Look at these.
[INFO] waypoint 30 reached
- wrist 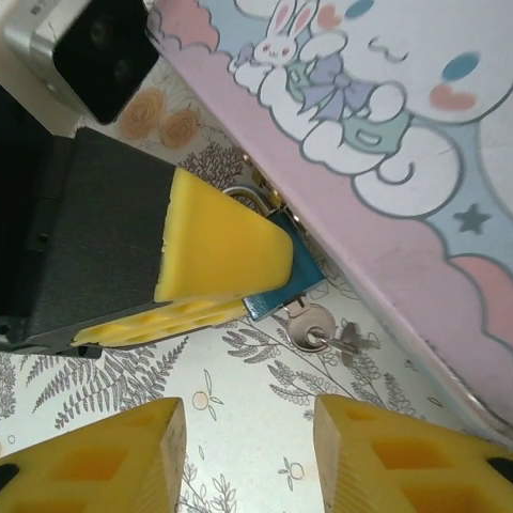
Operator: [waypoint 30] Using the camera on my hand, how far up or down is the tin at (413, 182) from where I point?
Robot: up by 2.0 in
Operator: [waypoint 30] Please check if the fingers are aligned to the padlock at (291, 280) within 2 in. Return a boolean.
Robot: true
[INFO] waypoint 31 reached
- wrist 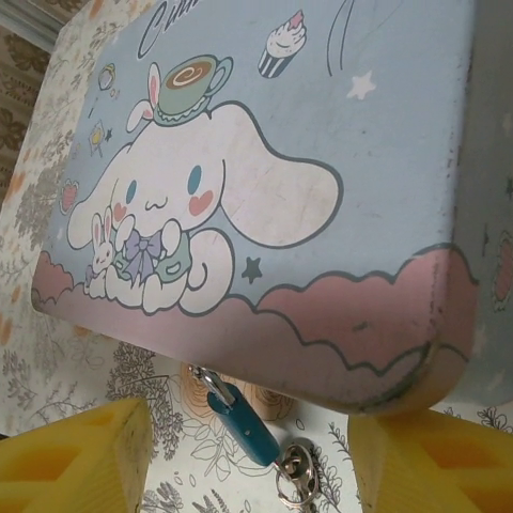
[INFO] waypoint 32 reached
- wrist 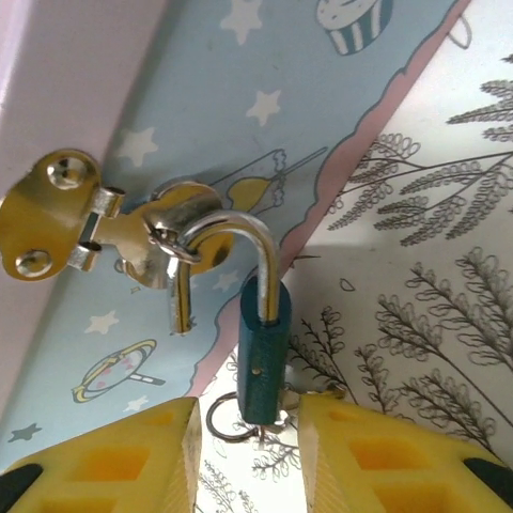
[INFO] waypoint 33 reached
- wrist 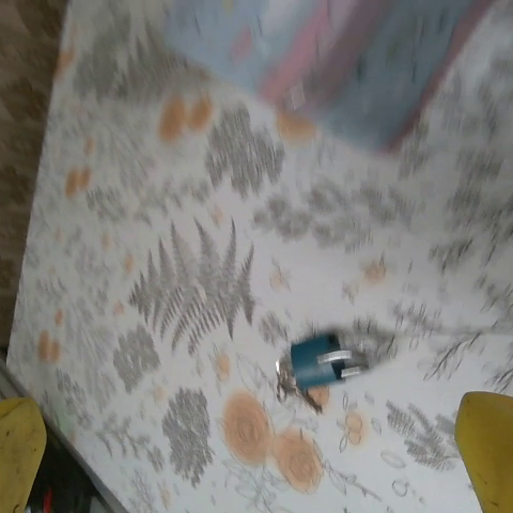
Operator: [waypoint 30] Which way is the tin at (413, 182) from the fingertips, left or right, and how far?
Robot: right by 1.2 in
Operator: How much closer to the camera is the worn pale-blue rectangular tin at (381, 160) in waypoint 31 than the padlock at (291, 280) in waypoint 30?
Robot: 1.8 in
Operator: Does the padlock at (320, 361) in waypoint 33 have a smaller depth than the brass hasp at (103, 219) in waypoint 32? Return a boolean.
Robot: false
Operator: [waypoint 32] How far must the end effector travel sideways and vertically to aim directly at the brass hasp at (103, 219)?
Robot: left by 1.0 in, then up by 1.9 in
